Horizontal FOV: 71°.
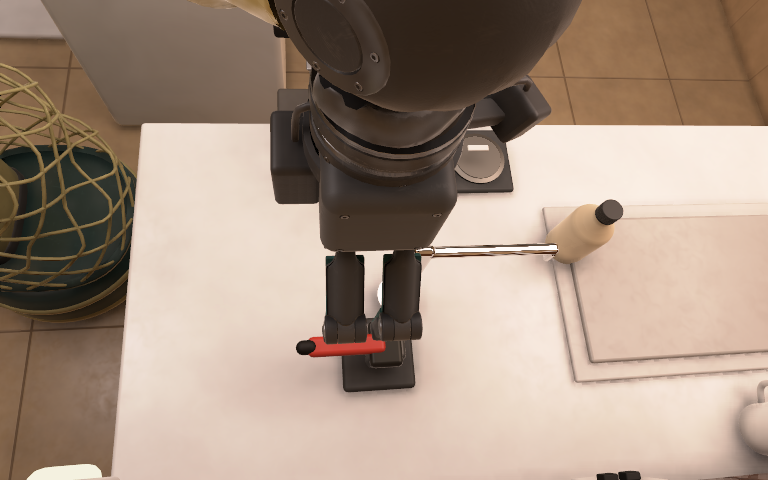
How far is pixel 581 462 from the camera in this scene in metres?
0.89

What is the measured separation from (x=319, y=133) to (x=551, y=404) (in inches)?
32.93

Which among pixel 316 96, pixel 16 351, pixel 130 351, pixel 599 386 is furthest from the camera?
pixel 16 351

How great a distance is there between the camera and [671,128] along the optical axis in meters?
1.15

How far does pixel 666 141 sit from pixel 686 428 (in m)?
0.58

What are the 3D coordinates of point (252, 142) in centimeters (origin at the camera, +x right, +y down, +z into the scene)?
(-24.7, -18.3, 101.0)

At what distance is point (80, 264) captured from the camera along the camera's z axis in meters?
1.58

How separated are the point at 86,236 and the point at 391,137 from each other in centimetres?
169.3

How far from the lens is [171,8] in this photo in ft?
4.79

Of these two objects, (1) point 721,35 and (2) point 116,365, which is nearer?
(2) point 116,365

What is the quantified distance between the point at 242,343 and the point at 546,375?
52.0 cm

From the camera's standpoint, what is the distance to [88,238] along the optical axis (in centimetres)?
160.7

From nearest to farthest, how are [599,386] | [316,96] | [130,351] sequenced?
[316,96] → [130,351] → [599,386]

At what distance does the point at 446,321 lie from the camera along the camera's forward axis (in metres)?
0.94

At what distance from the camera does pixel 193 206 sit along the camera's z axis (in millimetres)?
952

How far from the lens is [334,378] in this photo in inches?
34.75

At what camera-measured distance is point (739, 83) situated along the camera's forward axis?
2449 mm

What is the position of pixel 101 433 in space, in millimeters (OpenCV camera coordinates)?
(-857, 587, 1630)

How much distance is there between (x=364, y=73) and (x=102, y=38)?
1714mm

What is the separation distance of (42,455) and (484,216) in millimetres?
1495

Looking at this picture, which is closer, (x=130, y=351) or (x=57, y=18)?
(x=130, y=351)

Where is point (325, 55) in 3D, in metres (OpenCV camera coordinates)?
(-0.015, -0.047, 0.138)

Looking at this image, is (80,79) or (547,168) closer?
(547,168)
